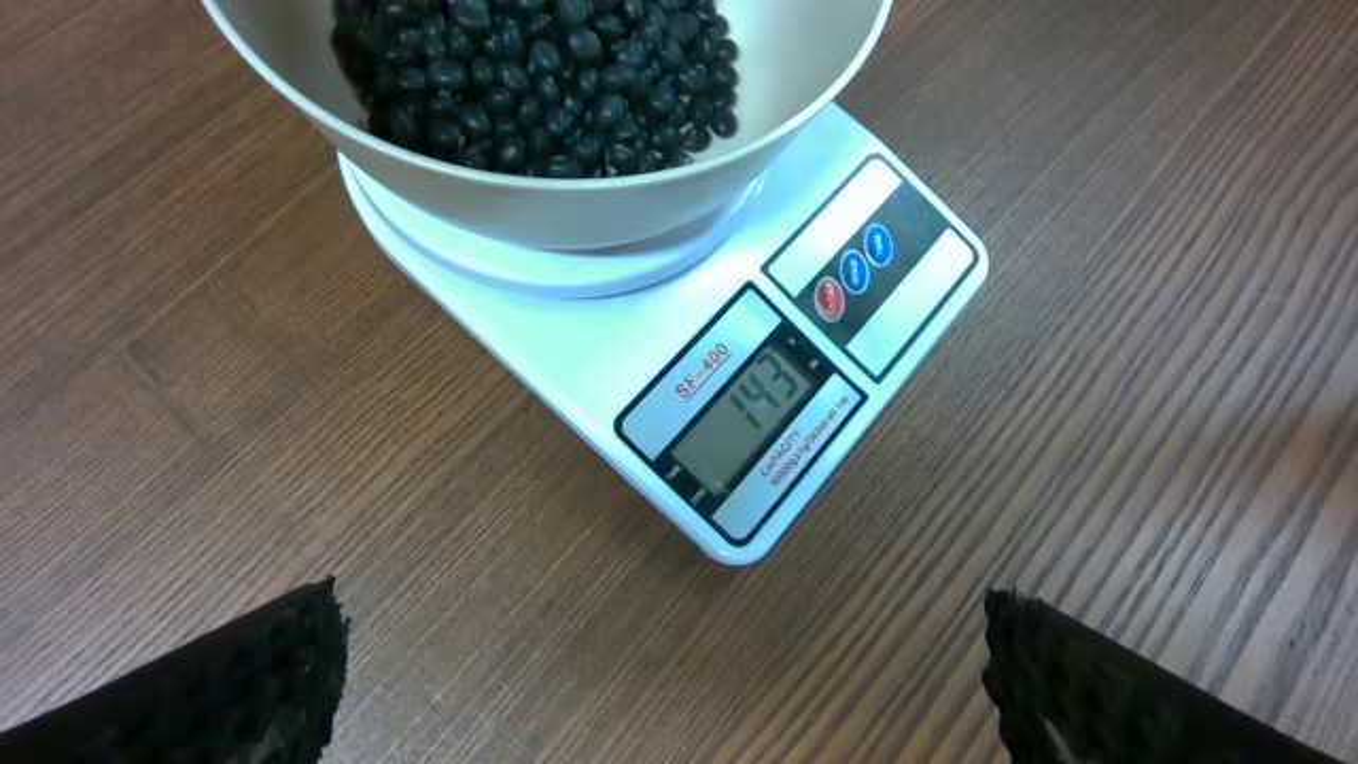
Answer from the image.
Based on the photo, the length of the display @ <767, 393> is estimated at 5.0 centimeters.
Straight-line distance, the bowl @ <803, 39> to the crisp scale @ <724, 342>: 9.4 centimeters.
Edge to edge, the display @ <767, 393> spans 2.0 centimeters.
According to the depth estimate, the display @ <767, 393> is 22.3 centimeters from the camera.
